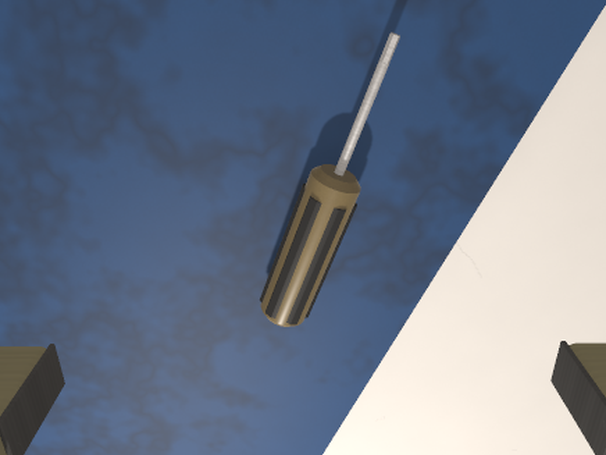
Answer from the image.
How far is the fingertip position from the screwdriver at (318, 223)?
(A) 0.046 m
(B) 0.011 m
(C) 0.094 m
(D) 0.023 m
(C) 0.094 m
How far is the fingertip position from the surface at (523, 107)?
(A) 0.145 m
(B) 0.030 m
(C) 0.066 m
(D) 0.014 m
(A) 0.145 m
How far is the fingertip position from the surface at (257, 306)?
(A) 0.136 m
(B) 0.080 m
(A) 0.136 m
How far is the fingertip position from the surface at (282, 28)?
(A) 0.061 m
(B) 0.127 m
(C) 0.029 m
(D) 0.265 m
(B) 0.127 m
